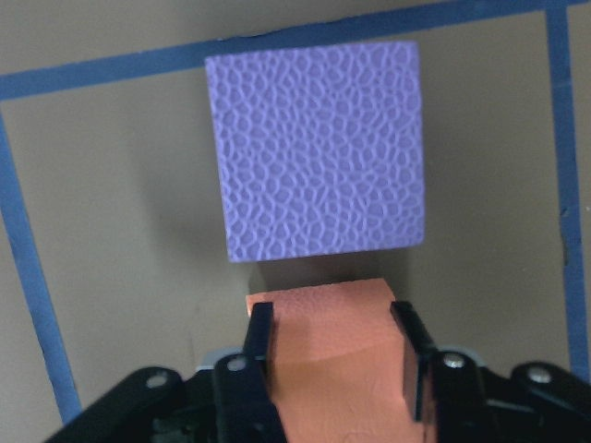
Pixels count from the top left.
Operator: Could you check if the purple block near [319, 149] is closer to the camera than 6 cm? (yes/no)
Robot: No.
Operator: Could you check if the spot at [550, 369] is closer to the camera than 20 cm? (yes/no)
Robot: Yes.
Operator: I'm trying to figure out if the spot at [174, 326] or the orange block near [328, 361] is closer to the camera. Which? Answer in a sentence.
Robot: From the camera's viewpoint, the closer of the spot at [174, 326] and the orange block near [328, 361] is the orange block near [328, 361].
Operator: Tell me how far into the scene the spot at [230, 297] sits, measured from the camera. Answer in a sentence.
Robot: The spot at [230, 297] lies at roughly 19.5 cm from the camera.
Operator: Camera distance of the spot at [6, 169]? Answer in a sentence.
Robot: The spot at [6, 169] appears at a camera distance of 17.8 cm.
